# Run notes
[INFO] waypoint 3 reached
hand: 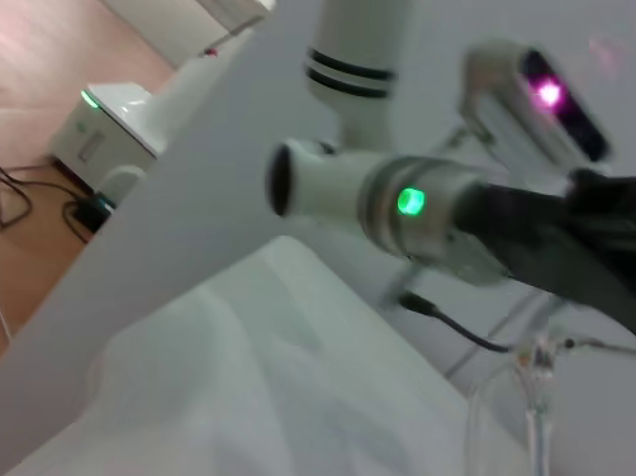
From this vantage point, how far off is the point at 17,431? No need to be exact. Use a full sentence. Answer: The photo places the point at 17,431 at a depth of 38 inches.
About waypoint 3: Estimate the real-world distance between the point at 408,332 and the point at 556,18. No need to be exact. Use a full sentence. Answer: The 3D distance between the point at 408,332 and the point at 556,18 comes to 13 inches.
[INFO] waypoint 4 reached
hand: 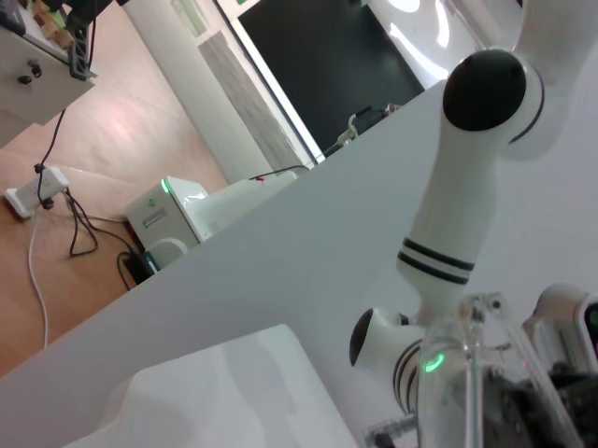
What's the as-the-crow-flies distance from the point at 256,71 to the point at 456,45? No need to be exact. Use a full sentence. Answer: Measured in 3D, the distance from the point at 256,71 to the point at 456,45 is 87 inches.
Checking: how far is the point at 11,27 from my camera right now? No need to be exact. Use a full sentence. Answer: The point at 11,27 appears at a camera distance of 41 inches.
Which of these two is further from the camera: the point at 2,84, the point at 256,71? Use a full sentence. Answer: For the point at 2,84 versus the point at 256,71, the deeper object is the point at 256,71.
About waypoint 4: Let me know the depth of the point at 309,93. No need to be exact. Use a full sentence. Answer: In camera coordinates, the point at 309,93 has a depth of 222 inches.
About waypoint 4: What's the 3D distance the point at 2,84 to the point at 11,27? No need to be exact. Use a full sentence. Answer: A straight line from the point at 2,84 to the point at 11,27 would be 6 inches long.
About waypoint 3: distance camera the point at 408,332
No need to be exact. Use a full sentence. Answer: The photo places the point at 408,332 at a depth of 32 inches.
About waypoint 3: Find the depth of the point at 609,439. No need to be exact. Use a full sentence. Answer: Seen from the camera, the point at 609,439 lies at a depth of 30 inches.
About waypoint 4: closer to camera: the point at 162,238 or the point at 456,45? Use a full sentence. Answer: Of the point at 162,238 and the point at 456,45, the camera is closer to the point at 162,238.
